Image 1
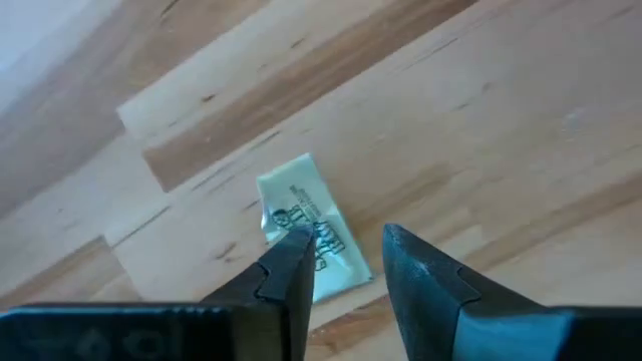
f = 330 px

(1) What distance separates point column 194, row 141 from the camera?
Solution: 14.5 centimeters
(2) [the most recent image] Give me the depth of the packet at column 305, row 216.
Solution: 14.3 centimeters
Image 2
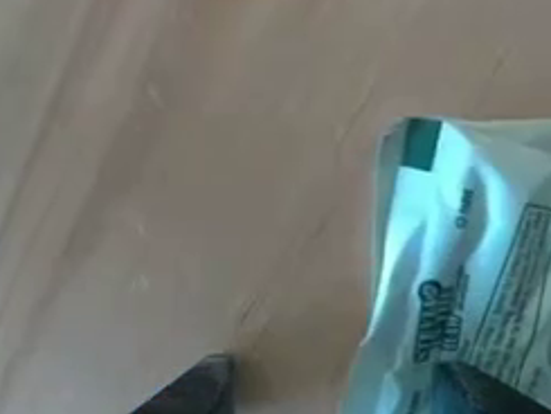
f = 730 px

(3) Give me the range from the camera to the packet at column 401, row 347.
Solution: 9.5 centimeters
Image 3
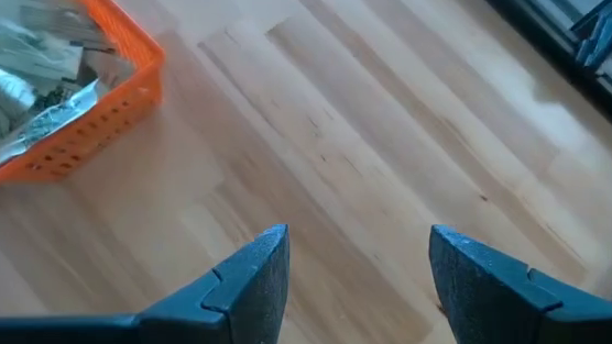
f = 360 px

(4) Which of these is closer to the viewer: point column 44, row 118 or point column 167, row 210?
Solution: point column 44, row 118
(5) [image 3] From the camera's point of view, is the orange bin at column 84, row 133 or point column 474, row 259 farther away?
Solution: the orange bin at column 84, row 133
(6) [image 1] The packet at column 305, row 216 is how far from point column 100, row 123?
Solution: 10.4 centimeters
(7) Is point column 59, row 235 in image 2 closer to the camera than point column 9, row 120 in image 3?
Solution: yes
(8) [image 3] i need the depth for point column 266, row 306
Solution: 8.0 centimeters
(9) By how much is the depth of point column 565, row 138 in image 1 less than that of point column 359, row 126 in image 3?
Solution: 14.4 centimeters
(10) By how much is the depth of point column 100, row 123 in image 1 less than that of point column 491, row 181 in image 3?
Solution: 12.1 centimeters
